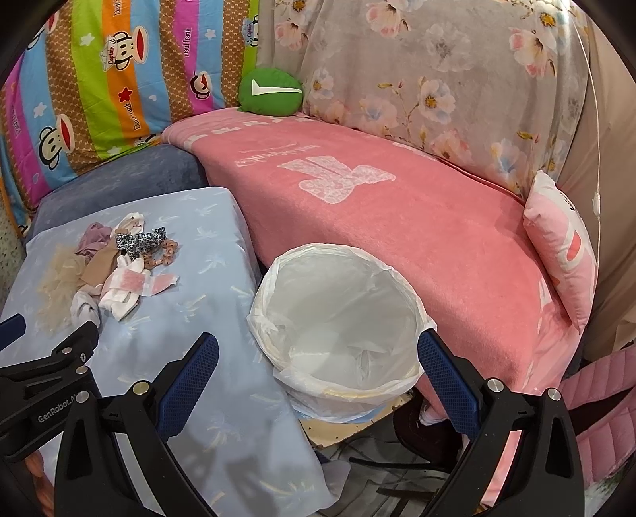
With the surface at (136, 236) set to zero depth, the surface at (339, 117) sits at 0.709 meters.
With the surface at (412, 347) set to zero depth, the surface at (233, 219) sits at 0.154 meters.
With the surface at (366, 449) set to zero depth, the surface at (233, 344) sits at -0.479 meters.
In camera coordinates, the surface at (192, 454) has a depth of 0.173 meters.
